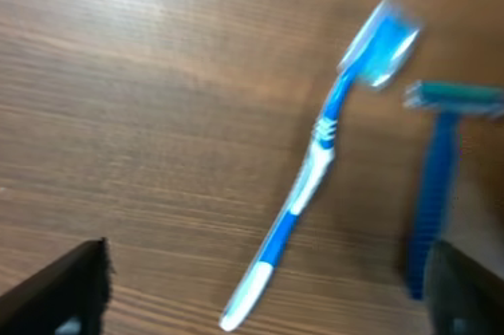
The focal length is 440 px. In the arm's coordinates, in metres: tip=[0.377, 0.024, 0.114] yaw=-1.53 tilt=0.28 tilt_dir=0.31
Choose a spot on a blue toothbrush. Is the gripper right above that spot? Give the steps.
Blue toothbrush: at (381, 47)
Going straight down, the gripper lands at: (288, 130)
Offset right in the picture ≈ 0.042 m
Offset up in the picture ≈ 0.042 m
Picture right, in the arm's axes = (cos(yaw), sin(yaw)) = (cos(-1.53), sin(-1.53)) = (0.041, -0.999)
Picture up, in the arm's axes = (-sin(yaw), cos(yaw)) = (0.999, 0.041)
Move = offset right × picture right + offset up × picture up = 0.042 × (0.041, -0.999) + 0.042 × (0.999, 0.041) = (0.044, -0.040) m
Target = tip + move = (0.377, 0.024) + (0.044, -0.040) = (0.421, -0.016) m
Length of the move = √(0.044² + (-0.040)²) = 0.059 m
Lined up (within 0.02 m)? 0.059 ≥ 0.02, so no
